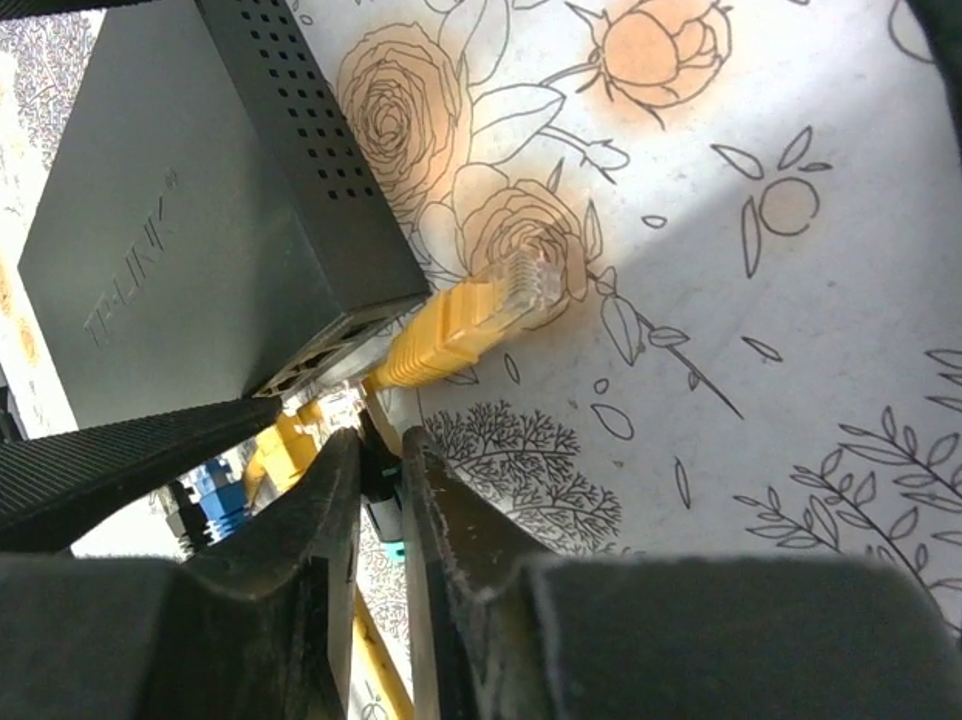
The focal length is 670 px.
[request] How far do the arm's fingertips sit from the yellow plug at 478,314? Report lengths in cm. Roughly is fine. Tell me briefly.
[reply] Right now, the yellow plug at 478,314 is 4 centimeters from the gripper tips.
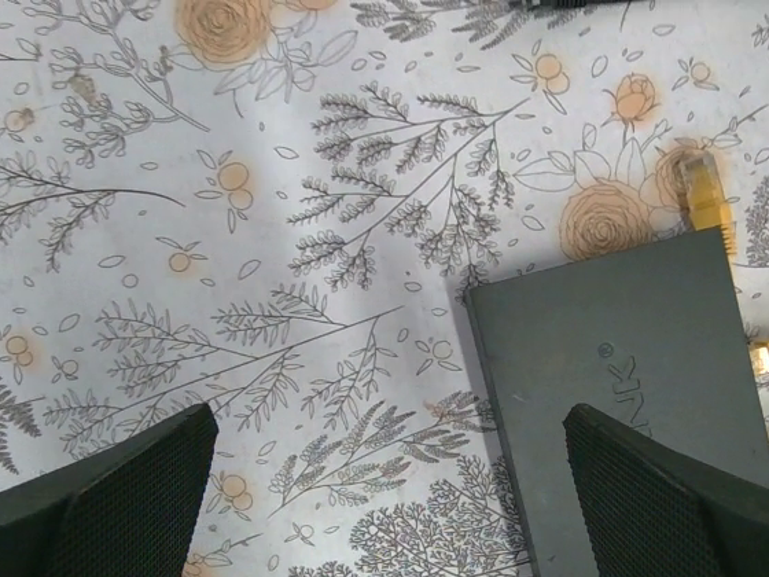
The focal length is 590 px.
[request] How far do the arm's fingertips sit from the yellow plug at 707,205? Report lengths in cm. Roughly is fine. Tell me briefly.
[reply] Right now, the yellow plug at 707,205 is 17 centimeters from the gripper tips.
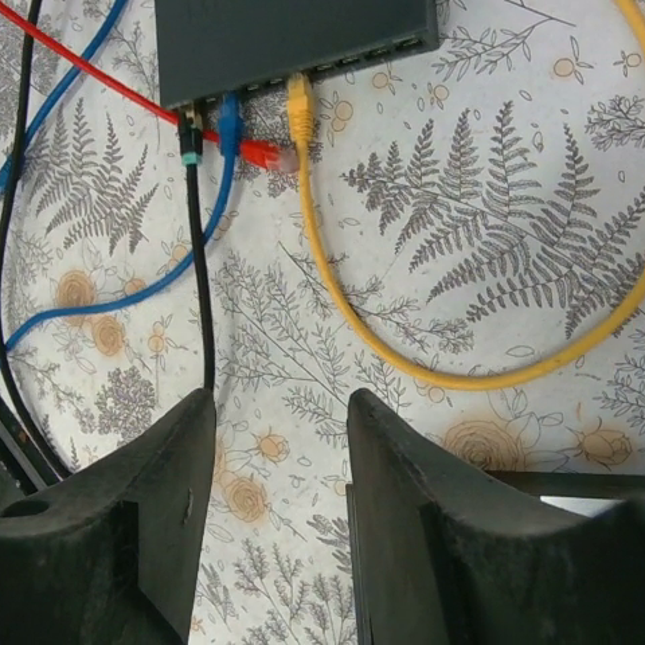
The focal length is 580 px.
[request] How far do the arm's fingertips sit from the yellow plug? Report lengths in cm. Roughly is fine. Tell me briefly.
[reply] Right now, the yellow plug is 22 centimeters from the gripper tips.
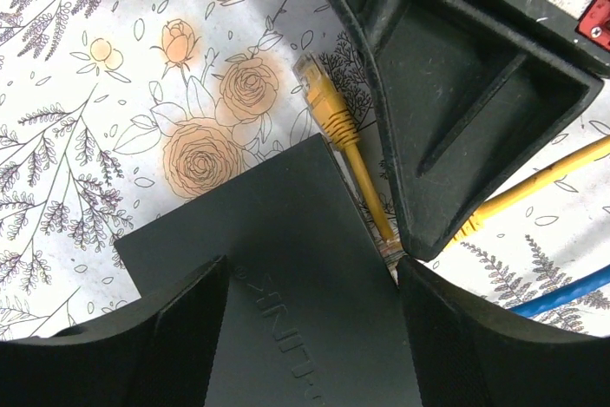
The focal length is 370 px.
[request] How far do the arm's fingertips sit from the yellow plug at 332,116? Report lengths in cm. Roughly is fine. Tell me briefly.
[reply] Right now, the yellow plug at 332,116 is 6 centimeters from the gripper tips.
